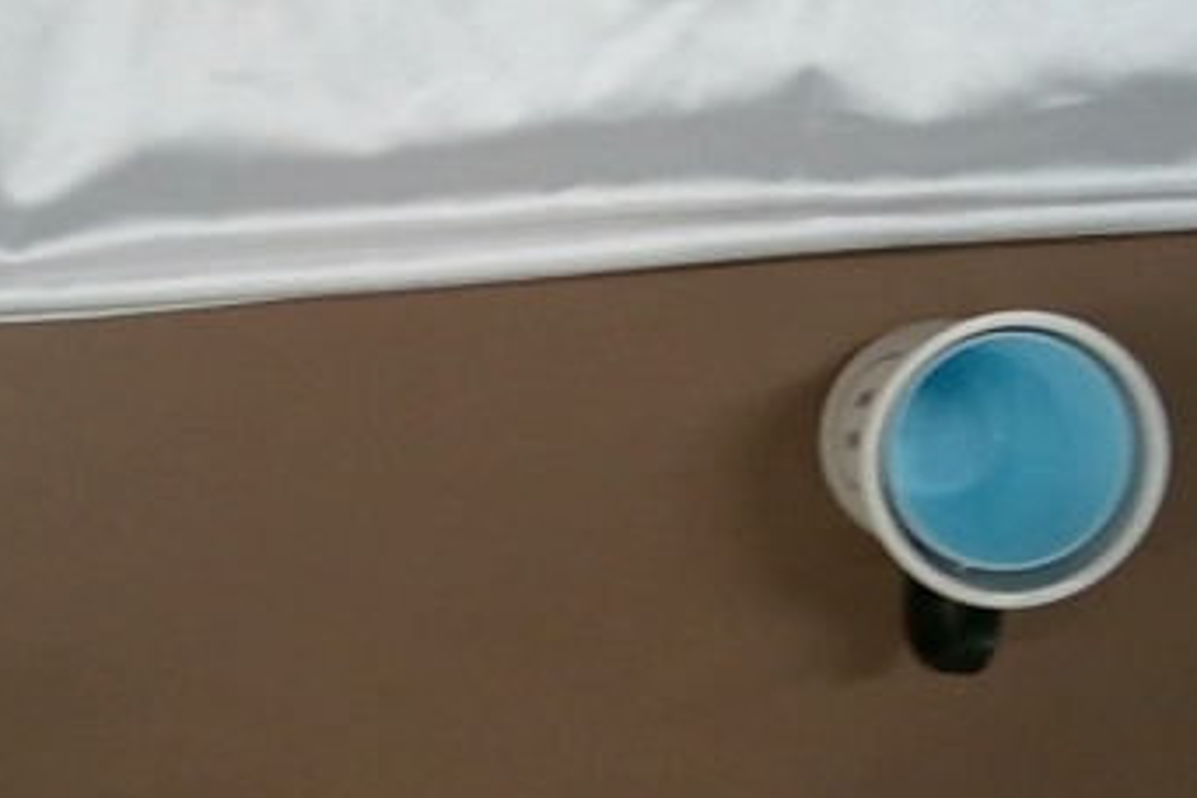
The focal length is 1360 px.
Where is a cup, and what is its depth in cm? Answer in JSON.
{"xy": [992, 446], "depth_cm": 49.7}
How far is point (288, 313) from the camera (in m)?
0.526
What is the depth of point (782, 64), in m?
0.498
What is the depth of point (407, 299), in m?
0.521
